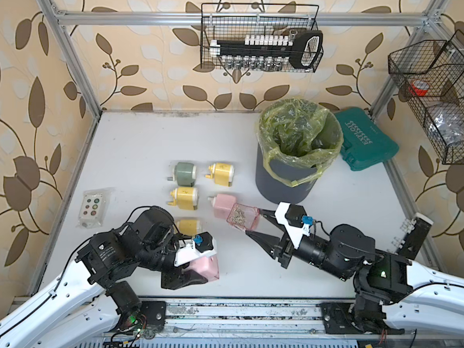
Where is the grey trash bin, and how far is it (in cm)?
(273, 191), 98.7 cm
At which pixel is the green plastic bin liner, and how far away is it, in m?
(308, 133), 0.824 m
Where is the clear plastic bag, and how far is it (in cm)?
(449, 121), 74.0 cm
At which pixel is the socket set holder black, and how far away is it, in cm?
(256, 53), 85.7 cm
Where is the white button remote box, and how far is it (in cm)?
(92, 204), 92.9 cm
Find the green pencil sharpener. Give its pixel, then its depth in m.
(185, 173), 0.963 m
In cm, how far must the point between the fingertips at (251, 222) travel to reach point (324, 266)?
16.4
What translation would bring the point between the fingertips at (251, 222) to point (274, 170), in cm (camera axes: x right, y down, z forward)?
8.1, -9.7, 16.4
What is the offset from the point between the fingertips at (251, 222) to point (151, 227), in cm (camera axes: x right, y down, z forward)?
-19.6, -1.6, -9.2
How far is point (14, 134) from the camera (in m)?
0.782
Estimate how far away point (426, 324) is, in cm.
57.4
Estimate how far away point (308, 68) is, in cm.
90.6
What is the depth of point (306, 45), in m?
0.840
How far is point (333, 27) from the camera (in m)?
0.971
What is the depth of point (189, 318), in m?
0.764
